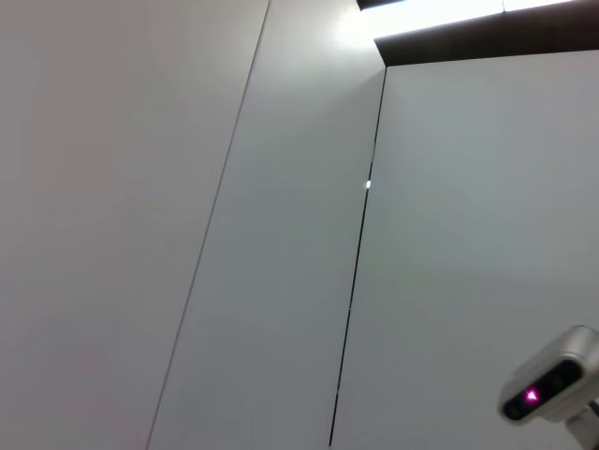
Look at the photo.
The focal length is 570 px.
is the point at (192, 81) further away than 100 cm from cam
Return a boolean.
False
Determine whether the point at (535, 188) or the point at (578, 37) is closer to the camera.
The point at (535, 188)
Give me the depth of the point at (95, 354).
Around 47.7 cm
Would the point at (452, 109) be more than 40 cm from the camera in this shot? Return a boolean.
True
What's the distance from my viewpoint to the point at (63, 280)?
Around 44.8 cm
